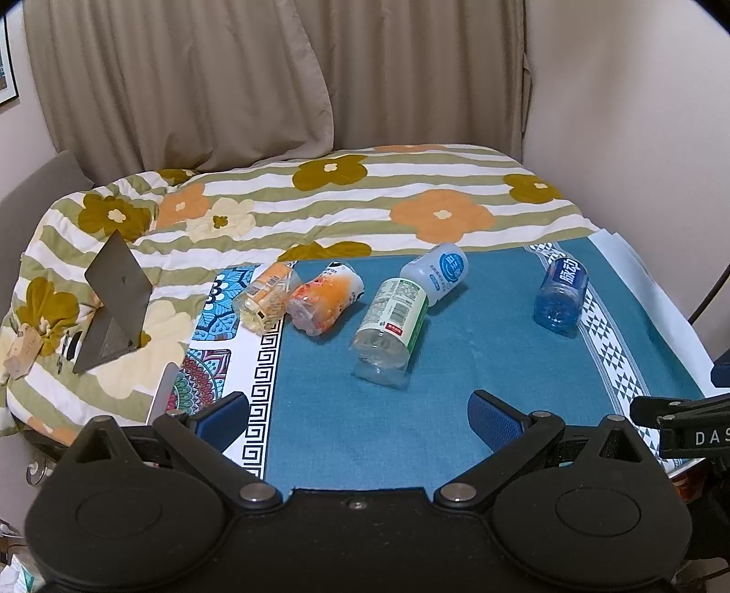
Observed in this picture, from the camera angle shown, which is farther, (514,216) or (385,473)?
(514,216)

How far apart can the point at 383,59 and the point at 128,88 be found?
43.38 inches

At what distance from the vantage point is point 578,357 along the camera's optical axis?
1.170 ft

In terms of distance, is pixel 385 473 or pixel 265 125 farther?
pixel 265 125

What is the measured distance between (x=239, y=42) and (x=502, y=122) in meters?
1.20

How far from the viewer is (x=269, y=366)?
387 mm

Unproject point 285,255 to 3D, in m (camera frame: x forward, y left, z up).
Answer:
(0.852, 0.189, 0.159)

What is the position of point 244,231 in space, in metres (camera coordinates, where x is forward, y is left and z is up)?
(0.959, 0.344, 0.255)

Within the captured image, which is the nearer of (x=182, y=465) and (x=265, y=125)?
(x=182, y=465)

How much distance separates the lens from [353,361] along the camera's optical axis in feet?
1.26

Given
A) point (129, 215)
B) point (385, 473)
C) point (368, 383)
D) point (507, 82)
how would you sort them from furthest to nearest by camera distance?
point (507, 82)
point (129, 215)
point (368, 383)
point (385, 473)

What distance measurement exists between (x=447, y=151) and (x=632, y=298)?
39.71 inches

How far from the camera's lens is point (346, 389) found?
14.21 inches

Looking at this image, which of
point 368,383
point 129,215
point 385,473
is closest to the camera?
point 385,473

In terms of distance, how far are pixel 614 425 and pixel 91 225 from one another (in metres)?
1.34

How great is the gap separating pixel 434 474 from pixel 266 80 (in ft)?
4.55

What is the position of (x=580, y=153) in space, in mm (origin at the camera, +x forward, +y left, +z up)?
(933, -798, 589)

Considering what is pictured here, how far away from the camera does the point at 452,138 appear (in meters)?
1.38

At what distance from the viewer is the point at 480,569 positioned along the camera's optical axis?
0.04m

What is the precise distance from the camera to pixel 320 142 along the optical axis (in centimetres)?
122.5

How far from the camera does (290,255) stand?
2.785 ft

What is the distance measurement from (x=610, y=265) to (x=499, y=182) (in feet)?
2.25

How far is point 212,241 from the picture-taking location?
36.33 inches
